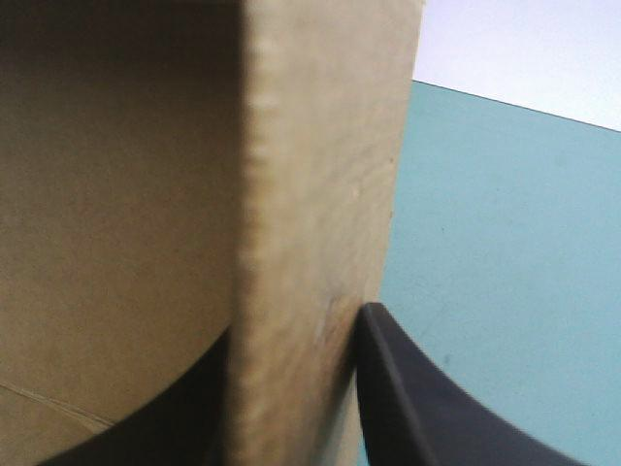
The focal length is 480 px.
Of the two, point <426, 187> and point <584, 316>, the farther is point <426, 187>.
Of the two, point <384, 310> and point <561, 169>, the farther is point <561, 169>.
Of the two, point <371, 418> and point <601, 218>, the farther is point <601, 218>.
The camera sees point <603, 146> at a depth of 600 mm.
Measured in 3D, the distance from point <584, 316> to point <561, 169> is 185 mm.
